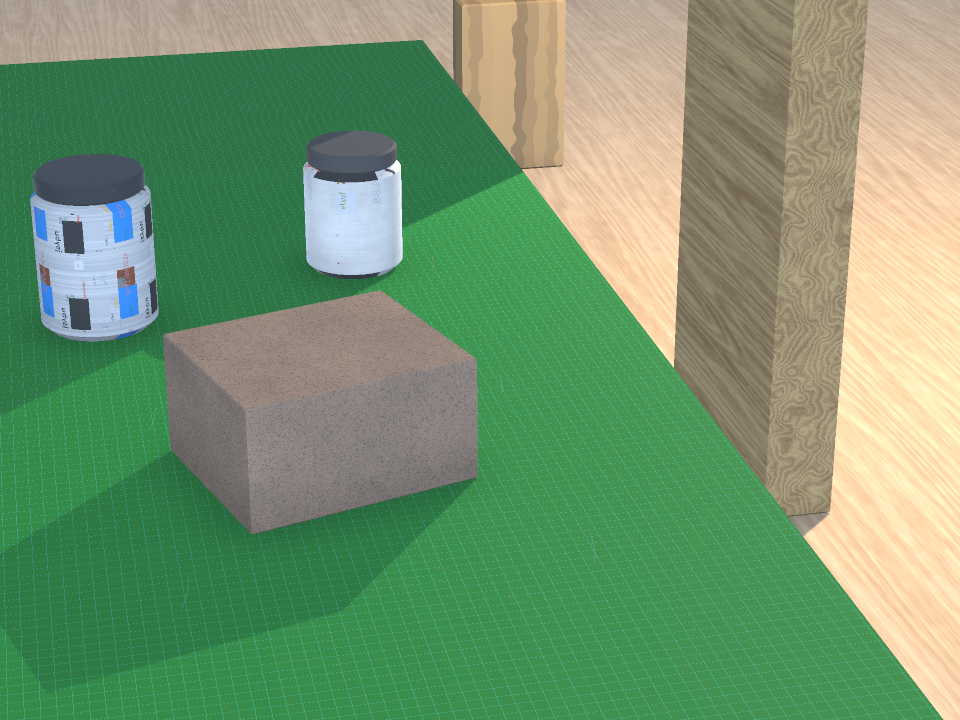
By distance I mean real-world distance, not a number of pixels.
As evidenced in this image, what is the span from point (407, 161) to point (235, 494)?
2.391 feet

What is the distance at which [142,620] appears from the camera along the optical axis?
3.909 ft

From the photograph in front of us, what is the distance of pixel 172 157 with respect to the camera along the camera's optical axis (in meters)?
1.979

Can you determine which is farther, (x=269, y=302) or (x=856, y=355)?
(x=856, y=355)

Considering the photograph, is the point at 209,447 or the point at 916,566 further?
the point at 916,566

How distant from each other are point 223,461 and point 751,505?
33.7 cm

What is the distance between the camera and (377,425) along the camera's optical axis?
1303mm

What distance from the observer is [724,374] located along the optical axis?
2857 millimetres

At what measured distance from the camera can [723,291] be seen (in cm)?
282.9

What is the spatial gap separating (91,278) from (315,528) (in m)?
0.352

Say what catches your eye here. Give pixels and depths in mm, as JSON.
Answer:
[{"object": "box", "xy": [320, 409], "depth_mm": 1277}]

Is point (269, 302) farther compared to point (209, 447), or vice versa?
point (269, 302)

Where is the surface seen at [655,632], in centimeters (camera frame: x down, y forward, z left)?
(15.6, 117.9, -10.0)

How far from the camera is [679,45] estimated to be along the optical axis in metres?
4.972

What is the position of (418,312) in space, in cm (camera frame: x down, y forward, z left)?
(-3.7, 162.0, 4.8)

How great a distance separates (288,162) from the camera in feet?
6.446

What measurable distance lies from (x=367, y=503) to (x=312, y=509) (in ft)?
0.128

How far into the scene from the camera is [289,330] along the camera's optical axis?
1.365 m
